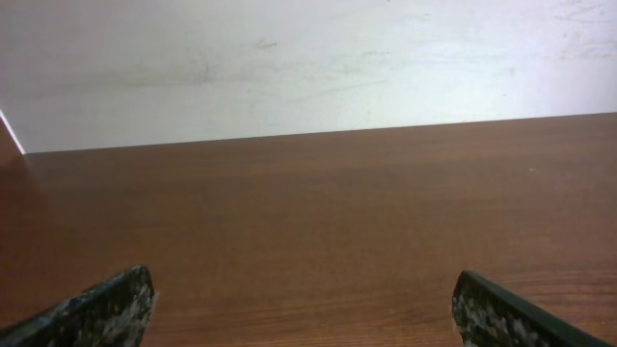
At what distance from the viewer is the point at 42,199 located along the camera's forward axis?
0.47 m

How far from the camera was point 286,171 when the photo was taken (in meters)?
0.50

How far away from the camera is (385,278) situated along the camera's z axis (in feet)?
1.01

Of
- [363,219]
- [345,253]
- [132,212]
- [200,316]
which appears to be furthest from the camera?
[132,212]

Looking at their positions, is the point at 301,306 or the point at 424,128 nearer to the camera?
the point at 301,306

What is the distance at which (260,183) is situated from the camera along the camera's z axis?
0.47 metres

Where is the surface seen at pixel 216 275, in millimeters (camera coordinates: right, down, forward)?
(-96, 105, 324)

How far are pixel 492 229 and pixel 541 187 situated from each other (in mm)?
132

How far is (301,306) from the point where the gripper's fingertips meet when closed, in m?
0.21

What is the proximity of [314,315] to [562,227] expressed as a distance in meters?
0.30

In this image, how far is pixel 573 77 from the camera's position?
23.22 inches

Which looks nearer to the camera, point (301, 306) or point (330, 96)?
point (301, 306)

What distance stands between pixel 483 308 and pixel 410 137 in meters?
0.54

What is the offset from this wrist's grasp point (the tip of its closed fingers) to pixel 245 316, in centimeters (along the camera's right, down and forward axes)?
(-5.6, 9.4, 18.3)

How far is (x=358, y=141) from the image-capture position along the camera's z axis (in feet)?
1.92

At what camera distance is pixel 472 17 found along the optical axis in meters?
0.53

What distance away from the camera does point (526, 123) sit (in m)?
0.60

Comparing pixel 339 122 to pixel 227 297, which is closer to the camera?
pixel 227 297

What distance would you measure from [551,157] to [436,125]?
0.653ft

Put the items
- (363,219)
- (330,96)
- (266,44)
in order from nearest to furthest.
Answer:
(363,219), (266,44), (330,96)

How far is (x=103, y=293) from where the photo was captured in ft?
0.24

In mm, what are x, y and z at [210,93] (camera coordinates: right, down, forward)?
(-184, -150, 584)

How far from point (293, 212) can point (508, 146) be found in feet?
1.28

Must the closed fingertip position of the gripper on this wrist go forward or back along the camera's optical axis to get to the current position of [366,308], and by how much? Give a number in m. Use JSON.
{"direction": "forward", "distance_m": 0.183}

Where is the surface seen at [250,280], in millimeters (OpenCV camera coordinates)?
(-60, 107, 316)

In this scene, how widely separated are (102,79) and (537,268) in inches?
27.75

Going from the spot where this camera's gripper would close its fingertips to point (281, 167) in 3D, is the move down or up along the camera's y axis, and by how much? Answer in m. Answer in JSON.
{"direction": "up", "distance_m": 0.045}
